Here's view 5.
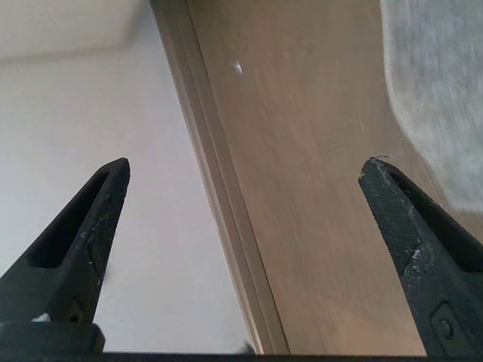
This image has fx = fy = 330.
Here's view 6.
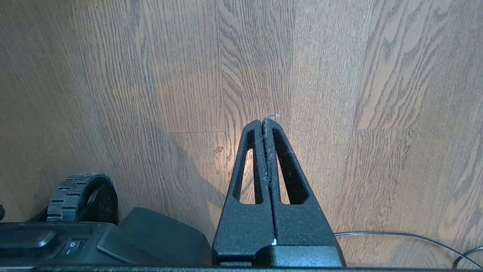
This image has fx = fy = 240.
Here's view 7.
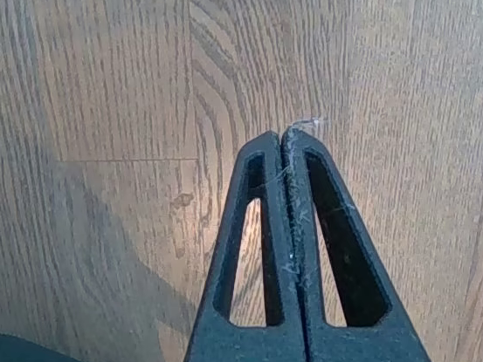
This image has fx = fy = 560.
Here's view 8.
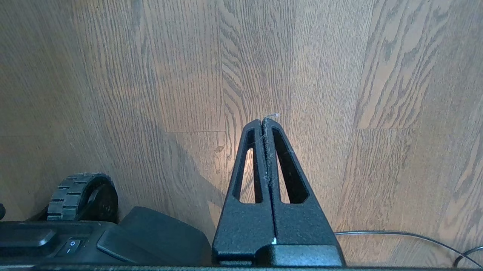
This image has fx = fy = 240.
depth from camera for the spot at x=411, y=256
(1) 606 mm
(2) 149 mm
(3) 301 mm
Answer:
1
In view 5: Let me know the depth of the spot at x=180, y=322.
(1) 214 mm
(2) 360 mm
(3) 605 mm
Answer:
3
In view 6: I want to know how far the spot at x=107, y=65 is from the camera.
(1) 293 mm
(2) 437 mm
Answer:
2
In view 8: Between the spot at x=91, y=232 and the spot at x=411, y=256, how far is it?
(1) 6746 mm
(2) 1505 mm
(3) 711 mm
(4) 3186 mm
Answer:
3
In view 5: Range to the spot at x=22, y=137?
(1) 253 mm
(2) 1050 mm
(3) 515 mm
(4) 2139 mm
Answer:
3
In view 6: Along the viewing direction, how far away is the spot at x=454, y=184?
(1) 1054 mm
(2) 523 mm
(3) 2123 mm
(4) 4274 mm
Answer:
2
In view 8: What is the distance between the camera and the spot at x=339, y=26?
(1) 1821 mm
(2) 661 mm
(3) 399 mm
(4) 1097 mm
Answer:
3
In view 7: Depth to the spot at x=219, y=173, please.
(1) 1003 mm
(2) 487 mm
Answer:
2
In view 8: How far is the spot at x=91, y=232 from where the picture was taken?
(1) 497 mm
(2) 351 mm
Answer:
2
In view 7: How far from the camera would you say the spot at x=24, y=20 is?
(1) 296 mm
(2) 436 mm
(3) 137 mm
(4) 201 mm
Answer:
2
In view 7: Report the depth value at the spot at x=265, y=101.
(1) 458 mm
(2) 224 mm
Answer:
1
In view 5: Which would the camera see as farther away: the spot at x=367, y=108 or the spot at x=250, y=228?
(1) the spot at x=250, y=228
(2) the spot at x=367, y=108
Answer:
1
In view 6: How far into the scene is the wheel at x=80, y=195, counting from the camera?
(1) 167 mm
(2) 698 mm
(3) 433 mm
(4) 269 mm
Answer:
3
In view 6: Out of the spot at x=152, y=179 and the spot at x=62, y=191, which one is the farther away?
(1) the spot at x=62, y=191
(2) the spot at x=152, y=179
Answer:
2
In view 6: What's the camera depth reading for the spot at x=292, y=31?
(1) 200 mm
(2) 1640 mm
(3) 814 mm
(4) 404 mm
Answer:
4
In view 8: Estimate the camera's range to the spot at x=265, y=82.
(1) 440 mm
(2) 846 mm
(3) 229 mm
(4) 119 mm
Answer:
1
